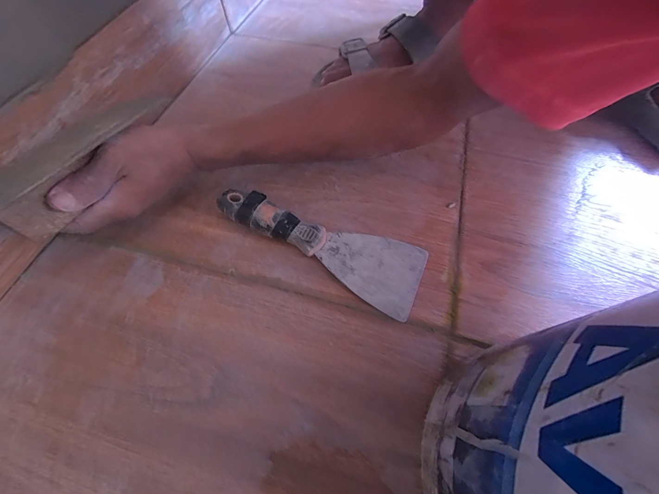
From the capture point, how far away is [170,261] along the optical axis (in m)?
0.27

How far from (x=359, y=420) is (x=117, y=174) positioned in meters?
0.27

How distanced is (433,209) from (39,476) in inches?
14.93

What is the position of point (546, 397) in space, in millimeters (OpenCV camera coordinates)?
(77, 53, 100)

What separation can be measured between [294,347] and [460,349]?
0.446 feet

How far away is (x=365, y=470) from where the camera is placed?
19.4 centimetres

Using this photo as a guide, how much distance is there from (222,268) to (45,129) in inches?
7.76

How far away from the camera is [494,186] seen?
31.0 cm

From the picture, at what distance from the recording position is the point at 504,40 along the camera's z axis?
0.18 m

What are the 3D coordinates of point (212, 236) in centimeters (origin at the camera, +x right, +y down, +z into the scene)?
(-11.7, -1.0, 28.3)

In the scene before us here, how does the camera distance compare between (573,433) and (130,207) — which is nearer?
(573,433)

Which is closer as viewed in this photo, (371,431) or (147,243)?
(371,431)

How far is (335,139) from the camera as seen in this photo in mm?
266

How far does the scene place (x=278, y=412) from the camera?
21.1 centimetres

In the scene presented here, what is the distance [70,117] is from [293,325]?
288 mm

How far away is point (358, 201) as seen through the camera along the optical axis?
1.003ft

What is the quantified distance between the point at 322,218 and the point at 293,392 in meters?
0.16

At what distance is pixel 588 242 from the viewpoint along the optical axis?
0.896 ft

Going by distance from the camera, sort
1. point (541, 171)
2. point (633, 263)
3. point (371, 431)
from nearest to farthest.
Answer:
point (371, 431) → point (633, 263) → point (541, 171)

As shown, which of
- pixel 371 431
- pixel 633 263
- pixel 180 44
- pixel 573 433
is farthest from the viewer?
pixel 180 44

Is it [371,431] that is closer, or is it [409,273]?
[371,431]

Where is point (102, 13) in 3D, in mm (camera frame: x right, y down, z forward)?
(-219, -226, 273)

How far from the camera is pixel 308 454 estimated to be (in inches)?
7.77
